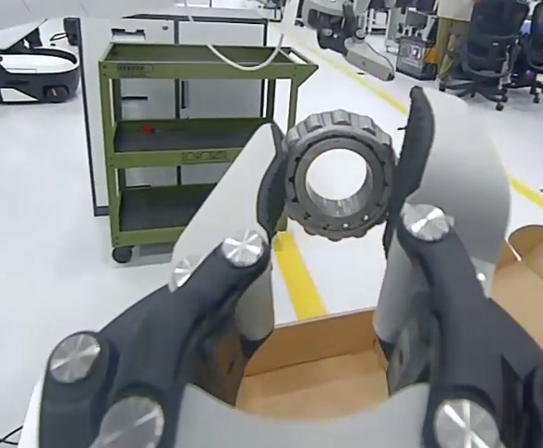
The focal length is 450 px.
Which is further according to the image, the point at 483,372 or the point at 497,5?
the point at 497,5

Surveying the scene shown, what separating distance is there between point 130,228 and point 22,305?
15.63 inches

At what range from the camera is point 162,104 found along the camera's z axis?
5.752 feet

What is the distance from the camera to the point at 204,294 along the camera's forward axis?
0.085 meters

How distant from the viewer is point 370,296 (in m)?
1.599

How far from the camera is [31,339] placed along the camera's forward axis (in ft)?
4.803

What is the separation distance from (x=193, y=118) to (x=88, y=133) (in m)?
0.437

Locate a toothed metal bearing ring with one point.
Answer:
(335, 184)

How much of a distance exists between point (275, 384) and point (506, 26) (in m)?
3.450

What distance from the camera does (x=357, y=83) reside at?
3.772 m

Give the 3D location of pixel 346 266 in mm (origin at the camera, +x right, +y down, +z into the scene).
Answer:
(270, 156, 1728)

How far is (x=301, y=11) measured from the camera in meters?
0.397

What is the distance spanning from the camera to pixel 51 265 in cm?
174.7

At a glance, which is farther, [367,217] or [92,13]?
[92,13]

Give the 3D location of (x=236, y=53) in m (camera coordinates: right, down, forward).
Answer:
(-0.146, -0.620, 1.564)

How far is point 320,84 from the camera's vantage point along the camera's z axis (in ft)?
12.231

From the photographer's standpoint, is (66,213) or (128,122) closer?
(128,122)

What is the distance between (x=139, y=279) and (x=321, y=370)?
1202mm
